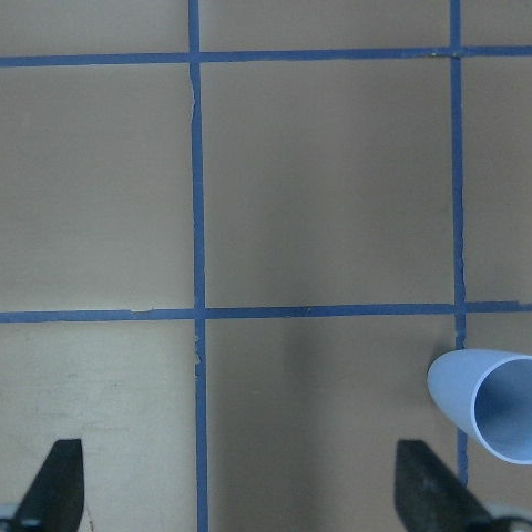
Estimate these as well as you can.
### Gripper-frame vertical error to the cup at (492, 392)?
down 3.5 inches

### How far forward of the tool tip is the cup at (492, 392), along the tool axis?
approximately 11.7 inches

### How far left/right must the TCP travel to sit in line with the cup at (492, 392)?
right 10.1 inches

